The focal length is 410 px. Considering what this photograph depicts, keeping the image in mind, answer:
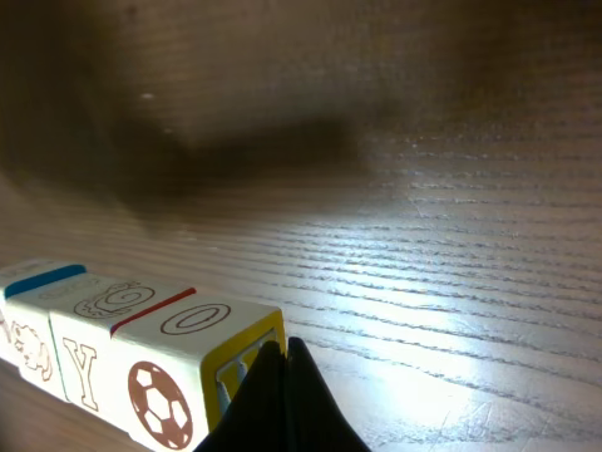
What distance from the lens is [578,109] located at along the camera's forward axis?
0.410 feet

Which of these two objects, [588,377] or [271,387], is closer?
[271,387]

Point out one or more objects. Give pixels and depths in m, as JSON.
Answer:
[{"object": "blocks", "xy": [116, 352], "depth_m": 0.098}]

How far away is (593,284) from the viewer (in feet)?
0.45

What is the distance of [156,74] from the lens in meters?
0.17

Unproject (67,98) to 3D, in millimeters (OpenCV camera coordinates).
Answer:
(-116, -63, 192)

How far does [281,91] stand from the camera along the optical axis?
0.506 ft

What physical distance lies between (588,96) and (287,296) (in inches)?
5.01

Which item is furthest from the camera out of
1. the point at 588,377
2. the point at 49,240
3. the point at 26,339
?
the point at 49,240

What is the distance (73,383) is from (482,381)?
0.14 m

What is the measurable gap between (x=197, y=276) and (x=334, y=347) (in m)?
0.07

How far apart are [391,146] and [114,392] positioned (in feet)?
0.38

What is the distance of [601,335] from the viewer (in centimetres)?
14.2

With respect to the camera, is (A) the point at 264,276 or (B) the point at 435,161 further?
(A) the point at 264,276

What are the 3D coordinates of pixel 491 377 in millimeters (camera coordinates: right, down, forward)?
(72, 58, 160)

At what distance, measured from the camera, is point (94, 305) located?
0.371 feet

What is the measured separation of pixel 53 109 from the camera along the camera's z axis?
198 millimetres

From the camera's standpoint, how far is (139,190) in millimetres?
193
